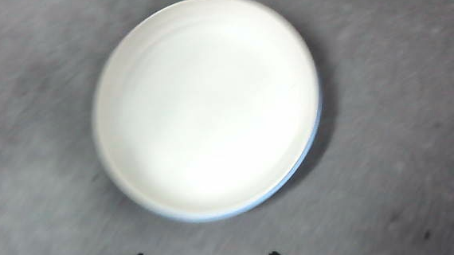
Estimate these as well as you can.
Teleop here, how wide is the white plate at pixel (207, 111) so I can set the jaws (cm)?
About 20.4 cm.

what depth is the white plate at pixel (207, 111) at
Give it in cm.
I'd estimate 34.1 cm.

